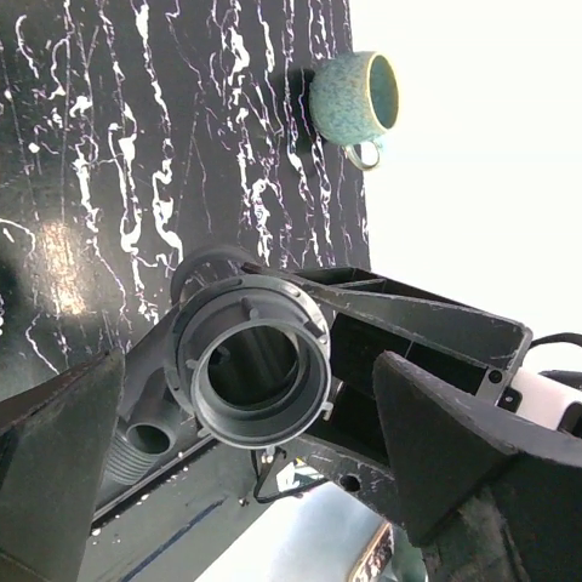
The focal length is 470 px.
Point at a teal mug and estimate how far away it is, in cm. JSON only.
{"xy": [354, 93], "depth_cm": 54.1}
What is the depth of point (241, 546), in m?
0.525
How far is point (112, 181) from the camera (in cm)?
37.9
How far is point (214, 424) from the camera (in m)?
0.175
